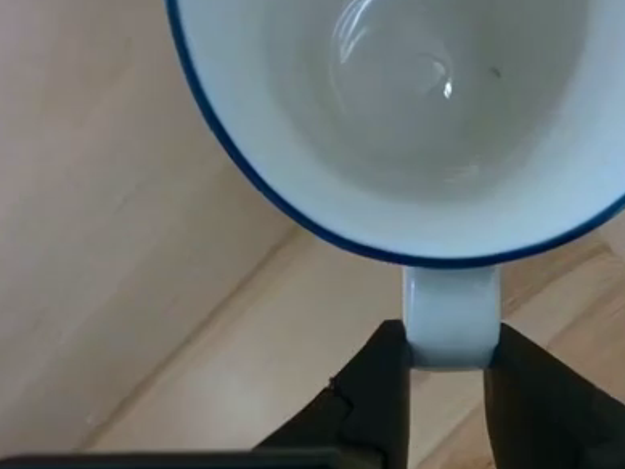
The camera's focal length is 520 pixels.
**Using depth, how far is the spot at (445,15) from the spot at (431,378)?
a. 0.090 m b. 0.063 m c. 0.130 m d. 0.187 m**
c.

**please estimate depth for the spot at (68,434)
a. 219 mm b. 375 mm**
a.

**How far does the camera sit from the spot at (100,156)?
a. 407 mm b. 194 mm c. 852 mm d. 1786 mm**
b.

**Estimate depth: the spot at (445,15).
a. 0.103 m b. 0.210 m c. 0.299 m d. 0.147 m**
d.

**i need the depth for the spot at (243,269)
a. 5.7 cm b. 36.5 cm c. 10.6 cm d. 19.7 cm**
d.

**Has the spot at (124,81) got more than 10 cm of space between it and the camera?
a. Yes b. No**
a.

